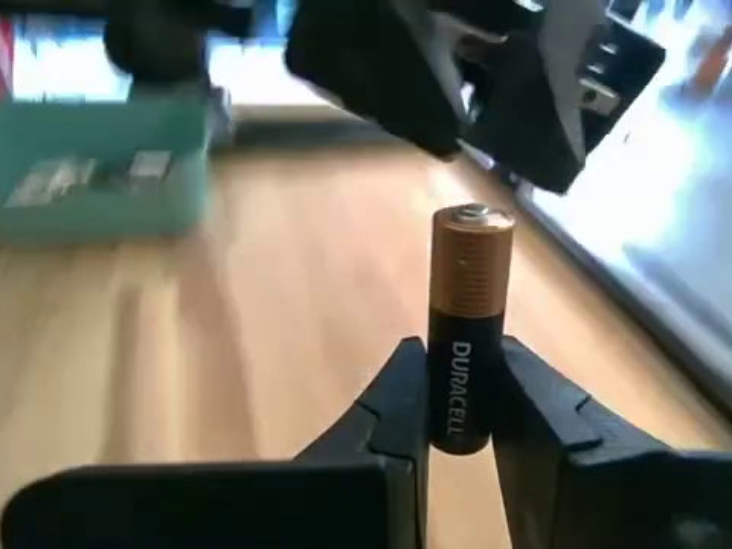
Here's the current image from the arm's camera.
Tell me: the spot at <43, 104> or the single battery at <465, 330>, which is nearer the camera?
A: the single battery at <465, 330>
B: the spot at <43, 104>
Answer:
A
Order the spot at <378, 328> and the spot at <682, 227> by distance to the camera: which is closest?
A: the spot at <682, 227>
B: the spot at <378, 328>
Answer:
B
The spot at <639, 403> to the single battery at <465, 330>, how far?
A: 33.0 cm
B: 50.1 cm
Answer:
A
